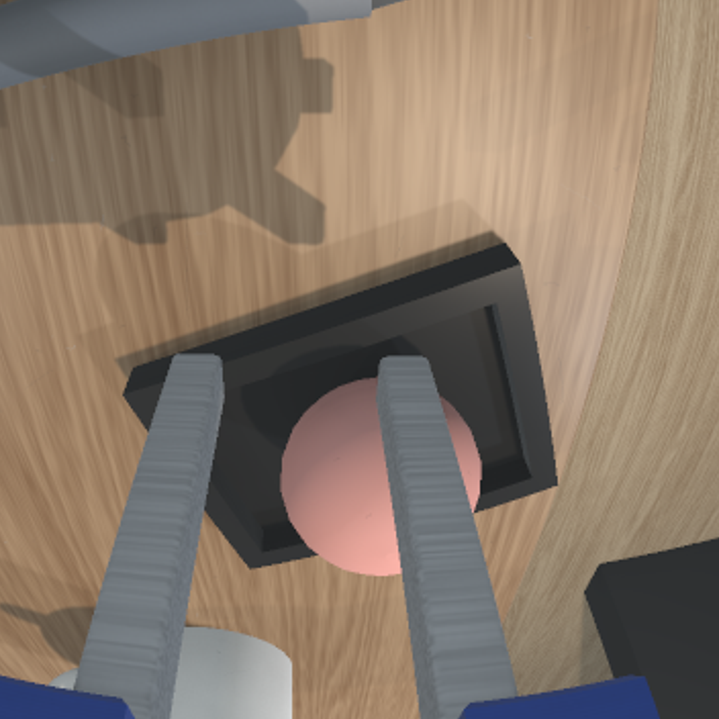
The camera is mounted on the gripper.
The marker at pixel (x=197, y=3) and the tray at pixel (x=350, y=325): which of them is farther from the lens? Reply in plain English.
Farther: the tray

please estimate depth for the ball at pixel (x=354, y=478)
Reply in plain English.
Roughly 12.4 centimeters from the viewpoint.

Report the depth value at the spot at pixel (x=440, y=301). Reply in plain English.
Estimated at 13.8 centimeters.

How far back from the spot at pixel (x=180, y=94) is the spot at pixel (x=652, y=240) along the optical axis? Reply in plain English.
Around 87.5 centimeters, I think.

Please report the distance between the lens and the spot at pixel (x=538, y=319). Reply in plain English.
Close to 15.9 centimeters.

